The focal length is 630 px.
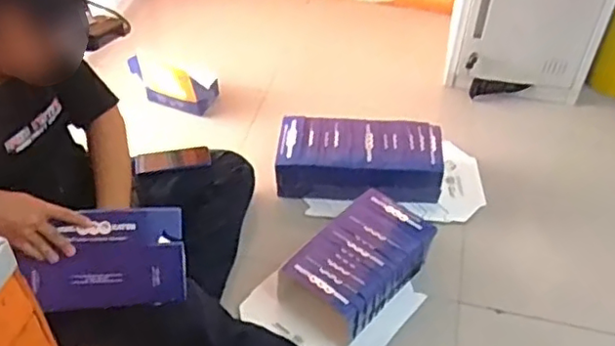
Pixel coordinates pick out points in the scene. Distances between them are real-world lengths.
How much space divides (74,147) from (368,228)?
62.9cm

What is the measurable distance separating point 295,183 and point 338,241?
11.49 inches

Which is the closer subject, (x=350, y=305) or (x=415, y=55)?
(x=350, y=305)

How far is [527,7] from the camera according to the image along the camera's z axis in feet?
5.725

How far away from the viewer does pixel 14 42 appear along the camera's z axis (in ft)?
3.322

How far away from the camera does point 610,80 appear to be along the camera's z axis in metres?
1.824

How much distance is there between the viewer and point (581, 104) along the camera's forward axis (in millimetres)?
1919

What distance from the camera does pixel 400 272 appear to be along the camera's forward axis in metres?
1.269

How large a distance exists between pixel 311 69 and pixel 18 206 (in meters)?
1.598

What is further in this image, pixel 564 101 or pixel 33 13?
pixel 564 101

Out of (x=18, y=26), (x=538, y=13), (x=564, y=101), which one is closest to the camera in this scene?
(x=18, y=26)

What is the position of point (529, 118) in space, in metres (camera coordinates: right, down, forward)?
(0.704, -0.172, 1.986)

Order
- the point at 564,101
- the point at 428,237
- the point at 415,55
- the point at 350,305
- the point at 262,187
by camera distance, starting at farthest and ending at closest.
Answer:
the point at 415,55, the point at 564,101, the point at 262,187, the point at 428,237, the point at 350,305

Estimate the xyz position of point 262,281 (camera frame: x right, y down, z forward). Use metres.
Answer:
(-0.097, 0.232, 1.333)

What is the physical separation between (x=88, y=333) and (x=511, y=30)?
1.364 m

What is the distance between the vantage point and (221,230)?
55.08 inches

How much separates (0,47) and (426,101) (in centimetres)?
163.9

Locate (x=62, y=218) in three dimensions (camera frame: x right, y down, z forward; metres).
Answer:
(-0.402, 0.075, 1.028)

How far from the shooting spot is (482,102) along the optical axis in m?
1.974

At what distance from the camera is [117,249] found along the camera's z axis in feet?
3.471

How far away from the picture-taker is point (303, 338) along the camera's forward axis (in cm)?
128.9

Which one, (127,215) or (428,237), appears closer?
(127,215)

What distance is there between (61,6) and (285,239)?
70.3 cm
